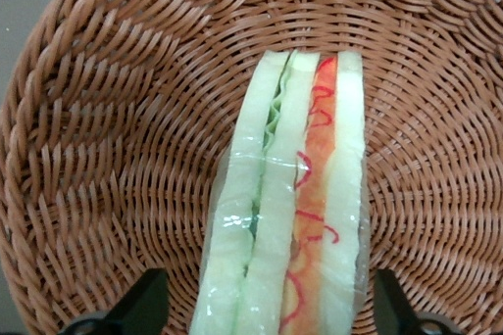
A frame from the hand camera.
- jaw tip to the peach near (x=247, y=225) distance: no peach in this image
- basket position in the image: (x=104, y=113)
